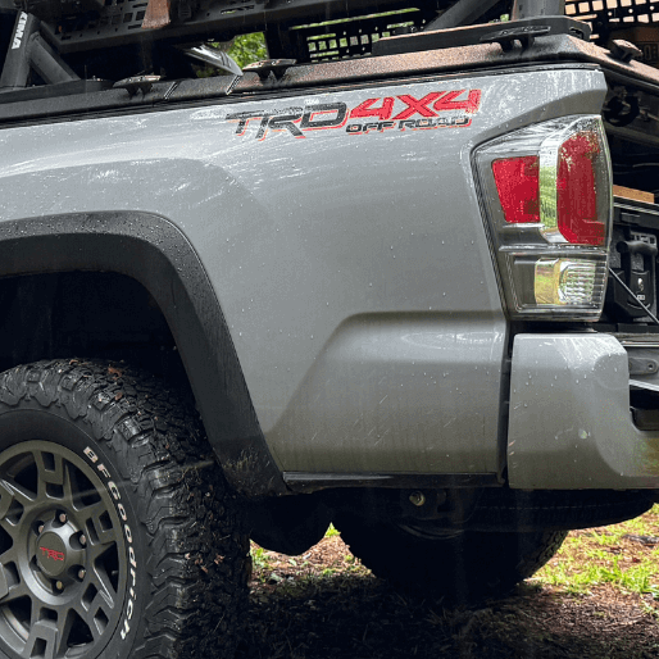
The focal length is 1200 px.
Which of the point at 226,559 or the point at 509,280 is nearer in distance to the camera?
the point at 509,280

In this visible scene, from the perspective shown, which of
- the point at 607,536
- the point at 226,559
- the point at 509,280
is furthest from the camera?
the point at 607,536

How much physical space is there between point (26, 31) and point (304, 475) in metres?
1.94

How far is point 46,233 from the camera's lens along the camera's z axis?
3.39m

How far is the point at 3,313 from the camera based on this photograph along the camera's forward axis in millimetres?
3828

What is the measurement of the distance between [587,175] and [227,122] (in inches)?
39.8

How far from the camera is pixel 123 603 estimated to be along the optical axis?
321 cm

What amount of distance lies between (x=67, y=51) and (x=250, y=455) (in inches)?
70.6

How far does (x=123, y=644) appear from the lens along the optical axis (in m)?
3.19

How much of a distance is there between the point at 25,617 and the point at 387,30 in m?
2.27

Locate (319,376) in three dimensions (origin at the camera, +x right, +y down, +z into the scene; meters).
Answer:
(-0.02, 0.11, 2.94)

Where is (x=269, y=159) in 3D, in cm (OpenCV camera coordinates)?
(-15, -43, 303)

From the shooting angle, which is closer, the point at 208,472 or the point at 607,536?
the point at 208,472

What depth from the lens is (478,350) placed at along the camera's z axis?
271 centimetres

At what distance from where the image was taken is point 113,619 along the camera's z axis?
10.6 feet

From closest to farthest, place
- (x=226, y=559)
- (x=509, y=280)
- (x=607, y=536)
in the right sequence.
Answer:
(x=509, y=280), (x=226, y=559), (x=607, y=536)

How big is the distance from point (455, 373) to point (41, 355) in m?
1.60

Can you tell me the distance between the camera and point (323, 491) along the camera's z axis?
3.20m

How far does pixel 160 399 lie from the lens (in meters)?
3.34

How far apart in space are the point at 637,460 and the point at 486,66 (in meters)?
0.98

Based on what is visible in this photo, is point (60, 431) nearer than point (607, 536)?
Yes

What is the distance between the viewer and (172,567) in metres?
3.12

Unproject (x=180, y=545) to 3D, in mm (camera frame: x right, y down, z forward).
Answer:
(-368, 535, 3127)
